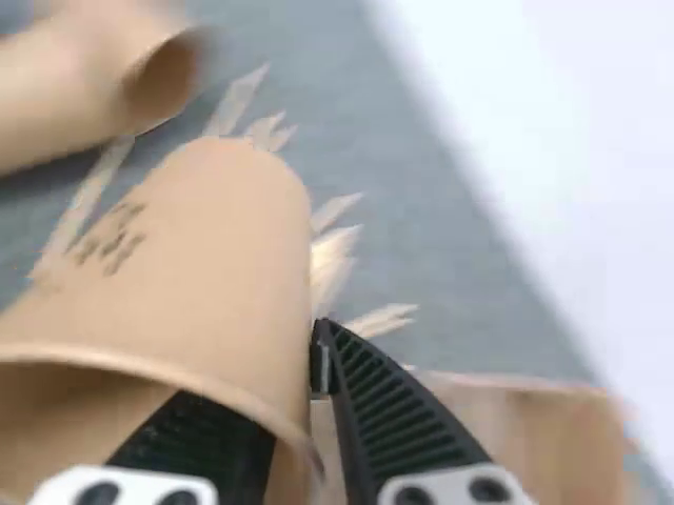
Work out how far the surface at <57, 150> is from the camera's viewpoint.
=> 27.4 cm
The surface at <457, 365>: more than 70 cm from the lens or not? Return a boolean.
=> false
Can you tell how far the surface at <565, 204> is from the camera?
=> 44.3 cm
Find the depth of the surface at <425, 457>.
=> 8.5 cm
